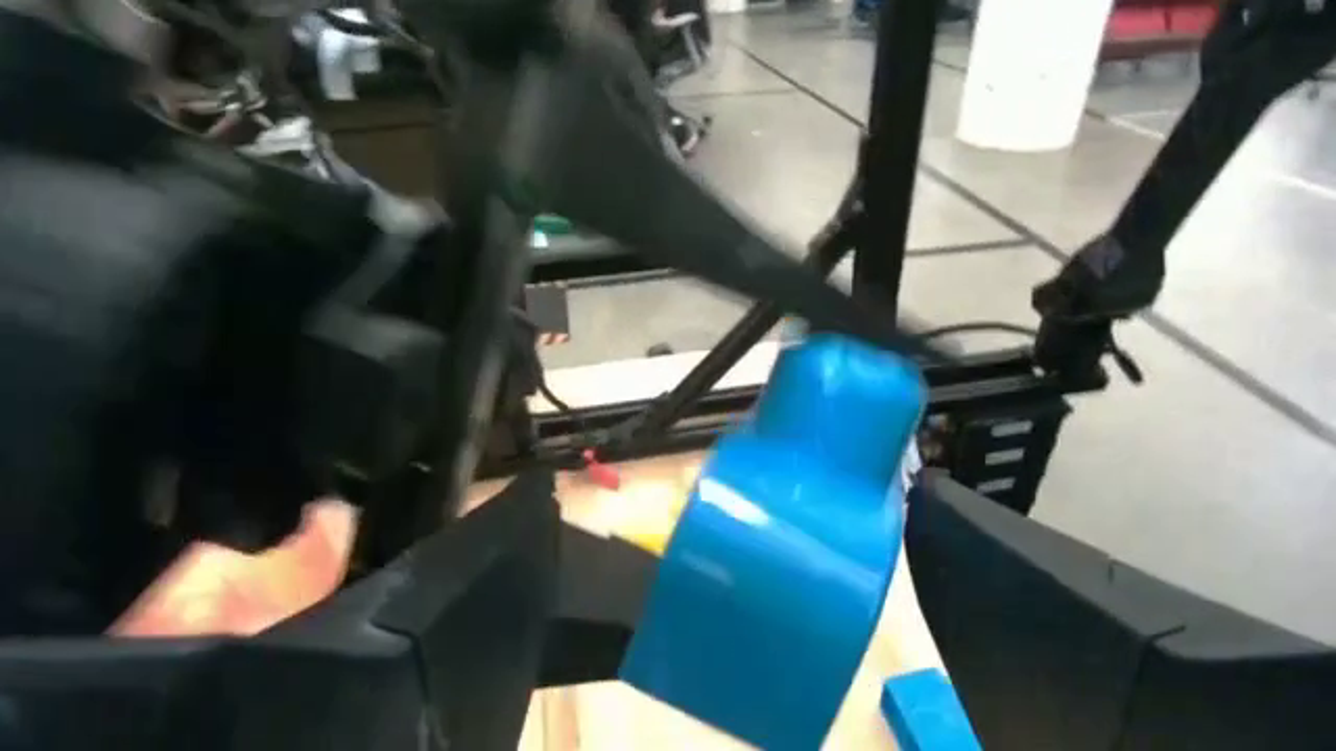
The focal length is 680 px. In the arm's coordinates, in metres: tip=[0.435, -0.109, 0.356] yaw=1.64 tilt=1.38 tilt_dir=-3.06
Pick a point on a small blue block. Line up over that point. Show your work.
Small blue block: at (921, 701)
Spot straight below the gripper: (736, 500)
Offset right in the image ~ 0.134 m
Offset up in the image ~ 0.176 m, after correcting for the viewing angle (in raw pixels, the point is below the landing spot)
Image right, in the arm's axes = (cos(yaw), sin(yaw)) = (cos(1.64), sin(1.64)) = (-0.069, 0.998)
Image up, in the arm's axes = (-sin(yaw), cos(yaw)) = (-0.998, -0.069)
Move = offset right * image right + offset up * image up = 0.134 * (-0.069, 0.998) + 0.176 * (-0.998, -0.069) = (-0.185, 0.122) m
New position = tip + move = (0.435, -0.109) + (-0.185, 0.122) = (0.250, 0.013) m
Length of the move = sqrt((-0.185)**2 + 0.122**2) = 0.222 m
Lined up before moving (within 0.02 m)? 0.222 >= 0.02, so no
